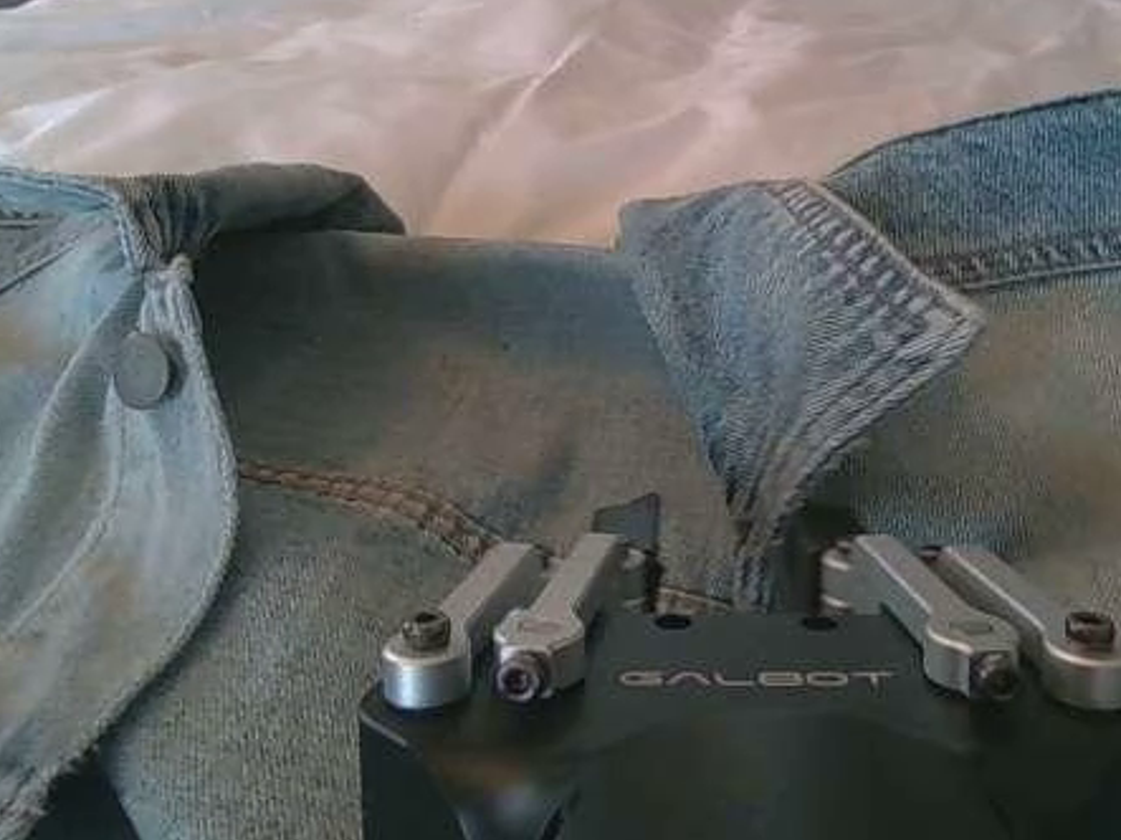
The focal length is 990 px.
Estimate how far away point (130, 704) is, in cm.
17.6
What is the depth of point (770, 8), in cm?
74.6
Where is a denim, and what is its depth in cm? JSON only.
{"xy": [378, 413], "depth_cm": 26.3}
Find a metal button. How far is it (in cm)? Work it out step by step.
Pixel: (142, 375)
Opposite edges: (144, 335), (144, 408)
Span in pixels = 408 − 335 = 73 px
True span ≈ 1.6 cm
Distance from the camera = focal length × true span / span in pixels = 990 × 1.6 / 73 = 21.7 cm
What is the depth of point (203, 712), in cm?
17.4
